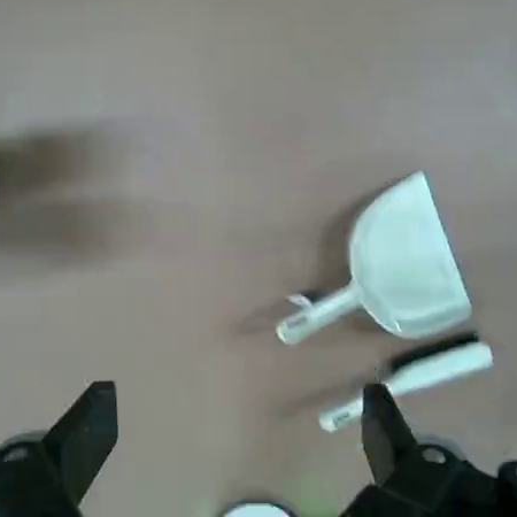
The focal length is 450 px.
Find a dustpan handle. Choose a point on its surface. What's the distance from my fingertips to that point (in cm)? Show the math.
Where the fingertips would meet: at (242, 392), depth: about 15.6 cm
Dustpan handle: at (299, 326), depth: about 64.8 cm
Ahead = object depth - fingertip depth = 64.8 - 15.6 = 49.2 cm
Right of the fingertips: about 5.6 cm
Down from the fingertips: about 6.4 cm
Straight-line distance = sqrt(ahead^2 + right^2 + down^2) = sqrt(49.2^2 + 5.6^2 + 6.4^2) = 49.9 cm
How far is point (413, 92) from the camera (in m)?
0.640
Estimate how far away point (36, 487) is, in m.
0.085
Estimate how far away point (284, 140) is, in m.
0.642
